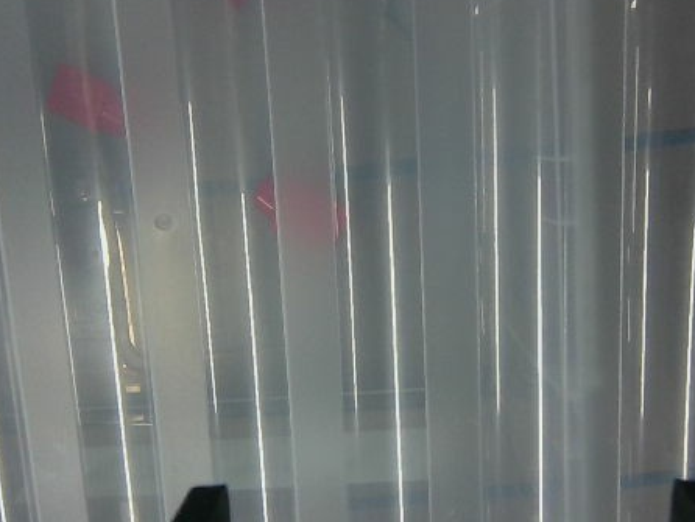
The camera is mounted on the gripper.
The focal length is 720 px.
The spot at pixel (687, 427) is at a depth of 497 millimetres.
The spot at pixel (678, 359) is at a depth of 487 millimetres.
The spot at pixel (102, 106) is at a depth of 478 millimetres.
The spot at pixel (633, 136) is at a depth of 460 millimetres.
